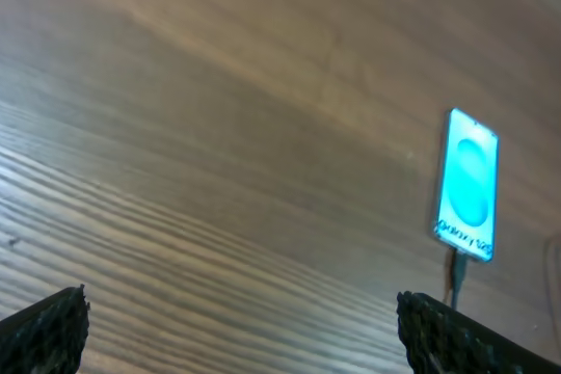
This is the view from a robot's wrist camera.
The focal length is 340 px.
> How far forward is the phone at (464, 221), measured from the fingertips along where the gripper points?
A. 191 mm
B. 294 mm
A.
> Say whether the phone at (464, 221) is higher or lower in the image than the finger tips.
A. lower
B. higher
B.
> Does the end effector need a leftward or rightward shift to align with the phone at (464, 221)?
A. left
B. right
B.
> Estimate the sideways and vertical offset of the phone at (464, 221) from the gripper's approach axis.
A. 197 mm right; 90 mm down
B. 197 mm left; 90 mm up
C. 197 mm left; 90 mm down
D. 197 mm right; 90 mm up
A.
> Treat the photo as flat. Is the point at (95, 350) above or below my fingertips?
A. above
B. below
B.
